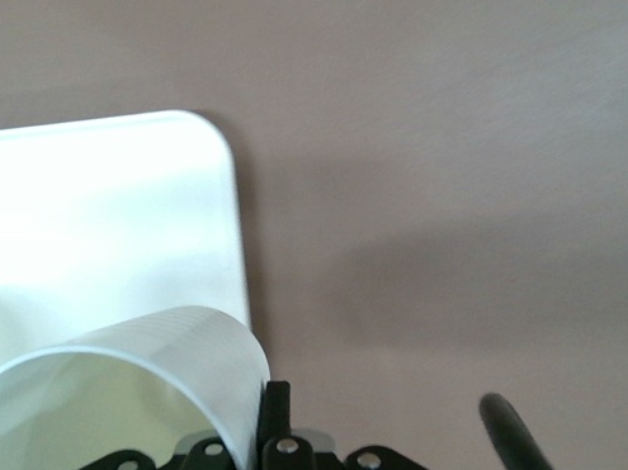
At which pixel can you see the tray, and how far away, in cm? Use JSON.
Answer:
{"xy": [74, 215], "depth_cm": 29.8}

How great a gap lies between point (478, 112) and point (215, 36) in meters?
0.149

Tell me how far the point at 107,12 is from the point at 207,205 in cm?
12.6

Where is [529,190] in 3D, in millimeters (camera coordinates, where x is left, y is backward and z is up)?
(-114, -263, 24)

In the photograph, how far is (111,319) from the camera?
30.6 cm

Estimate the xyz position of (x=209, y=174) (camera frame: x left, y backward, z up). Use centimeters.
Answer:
(6.0, -27.9, 3.5)

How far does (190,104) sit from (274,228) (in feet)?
0.283

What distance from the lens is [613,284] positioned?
265mm

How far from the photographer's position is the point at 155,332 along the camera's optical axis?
15.3cm

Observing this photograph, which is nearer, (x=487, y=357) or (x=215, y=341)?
(x=215, y=341)

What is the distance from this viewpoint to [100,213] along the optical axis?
29.5 cm

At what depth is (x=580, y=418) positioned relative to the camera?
27.9 cm

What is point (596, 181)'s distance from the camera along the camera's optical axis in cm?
25.8

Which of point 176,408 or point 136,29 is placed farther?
point 136,29

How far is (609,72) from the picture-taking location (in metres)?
0.248

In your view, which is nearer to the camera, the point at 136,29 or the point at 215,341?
the point at 215,341

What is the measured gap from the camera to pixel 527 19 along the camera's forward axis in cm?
24.9

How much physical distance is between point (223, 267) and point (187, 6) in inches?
5.90

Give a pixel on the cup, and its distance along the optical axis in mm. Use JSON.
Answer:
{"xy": [102, 411], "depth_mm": 174}
